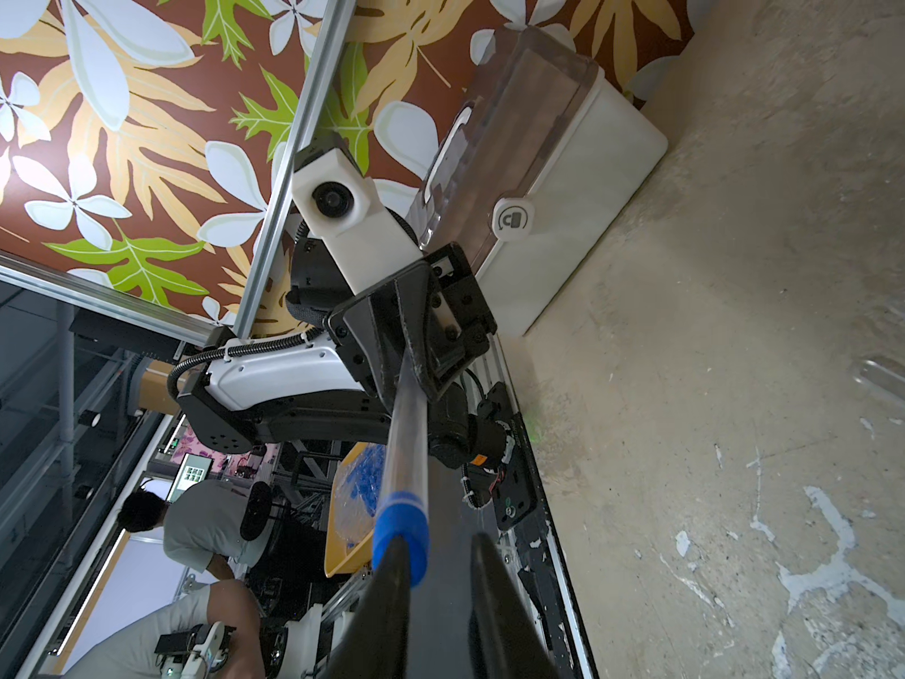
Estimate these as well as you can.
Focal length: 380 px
| the blue stopper at column 400, row 522 offset left or right of the jaws | left 0.010m |
| camera depth of the blue stopper at column 400, row 522 | 0.094m |
| wrist frame vert delta from the tool axis to the blue stopper at column 400, row 522 | up 0.008m |
